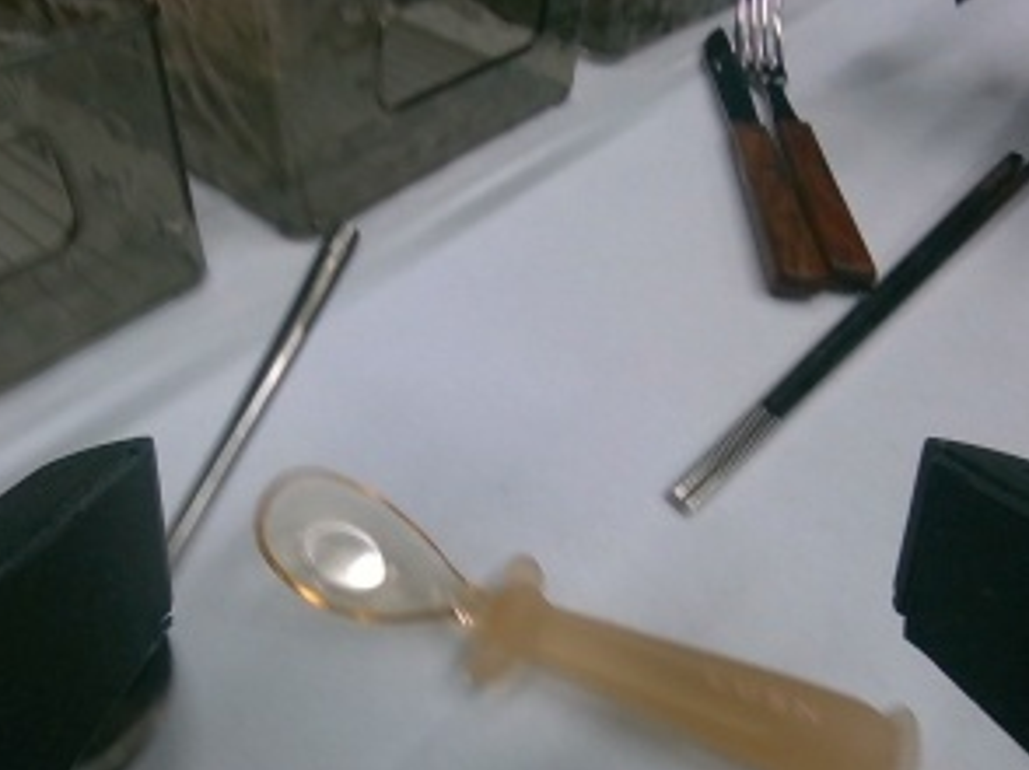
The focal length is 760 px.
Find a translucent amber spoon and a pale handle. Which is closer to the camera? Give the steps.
Translucent amber spoon: at (344, 547), depth ≈ 16.8 cm
Pale handle: at (775, 719), depth ≈ 13.5 cm
Comparison: 13.5 < 16.8
Closer to the camera: pale handle
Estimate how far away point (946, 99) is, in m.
0.34
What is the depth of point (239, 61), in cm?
20.4
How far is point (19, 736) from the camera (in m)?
0.06
